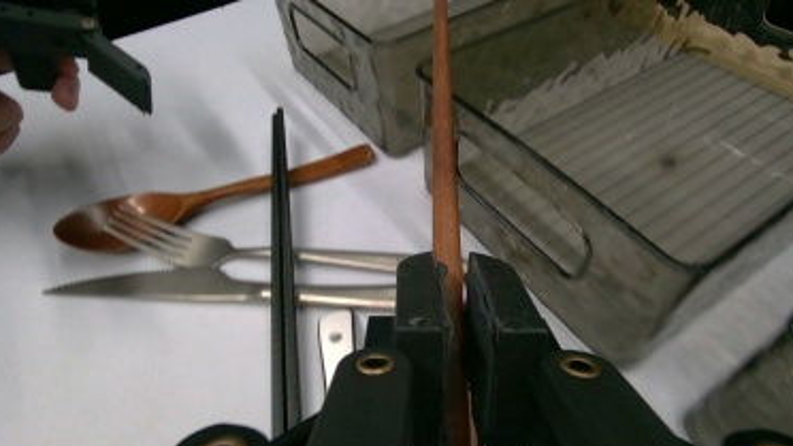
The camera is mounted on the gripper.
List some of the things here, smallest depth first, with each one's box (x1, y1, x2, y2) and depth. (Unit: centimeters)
black chopstick: [271, 109, 301, 437]; 21.2 cm
silver knife: [45, 269, 394, 309]; 24.3 cm
gray transparent plastic bin: [277, 0, 563, 156]; 25.0 cm
wooden spoon: [53, 145, 375, 252]; 25.4 cm
silver fork: [104, 205, 405, 273]; 25.7 cm

